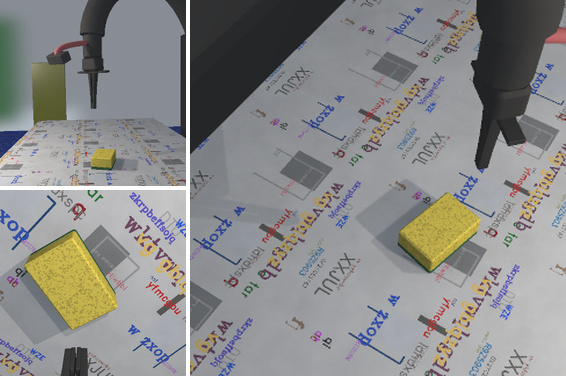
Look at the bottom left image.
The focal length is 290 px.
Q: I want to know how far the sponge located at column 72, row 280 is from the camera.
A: The camera depth at the sponge located at column 72, row 280 is 278 mm.
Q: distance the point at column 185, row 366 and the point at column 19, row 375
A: Taking depth into account, the point at column 185, row 366 and the point at column 19, row 375 are 217 mm apart.
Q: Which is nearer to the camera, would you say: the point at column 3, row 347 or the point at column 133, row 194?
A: Comparing the point at column 3, row 347 with the point at column 133, row 194, the nearer to the camera is the point at column 133, row 194.
